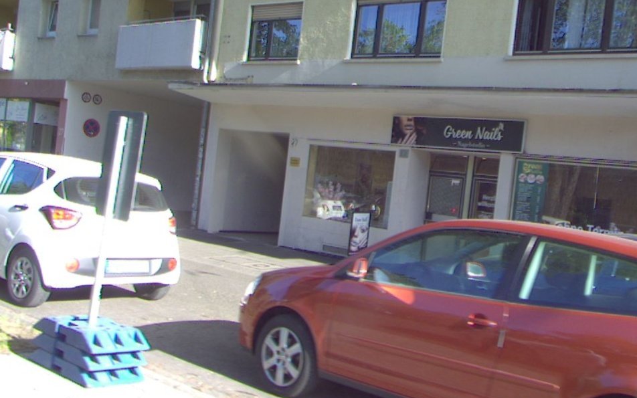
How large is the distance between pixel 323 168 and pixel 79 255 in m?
9.95

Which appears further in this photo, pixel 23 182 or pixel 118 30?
pixel 118 30

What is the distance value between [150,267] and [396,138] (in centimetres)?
752

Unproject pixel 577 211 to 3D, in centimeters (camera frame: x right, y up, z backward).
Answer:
(661, -31, -1626)

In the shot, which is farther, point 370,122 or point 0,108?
point 0,108

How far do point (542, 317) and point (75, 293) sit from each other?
5.91m

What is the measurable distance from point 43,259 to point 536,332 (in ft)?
16.3

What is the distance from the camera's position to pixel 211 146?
17.5 meters

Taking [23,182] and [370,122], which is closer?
[23,182]

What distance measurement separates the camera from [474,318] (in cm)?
392

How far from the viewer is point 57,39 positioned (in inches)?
869

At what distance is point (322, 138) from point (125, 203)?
34.4ft

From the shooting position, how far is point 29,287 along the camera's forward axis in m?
6.84

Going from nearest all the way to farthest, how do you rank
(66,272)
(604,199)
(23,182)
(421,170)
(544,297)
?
(544,297) → (66,272) → (23,182) → (421,170) → (604,199)

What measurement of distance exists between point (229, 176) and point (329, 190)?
2850mm

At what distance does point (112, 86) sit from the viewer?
2179 centimetres

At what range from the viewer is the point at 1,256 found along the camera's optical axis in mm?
7159

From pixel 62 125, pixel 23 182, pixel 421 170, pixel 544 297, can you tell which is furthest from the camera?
pixel 62 125

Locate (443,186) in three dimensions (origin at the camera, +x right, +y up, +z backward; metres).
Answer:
(2.70, 0.27, -13.95)

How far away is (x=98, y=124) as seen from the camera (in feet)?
74.2

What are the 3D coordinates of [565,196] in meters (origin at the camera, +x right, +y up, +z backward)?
(6.22, 0.05, -16.07)

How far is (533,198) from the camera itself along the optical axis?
11820mm

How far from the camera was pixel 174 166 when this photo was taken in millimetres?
24912
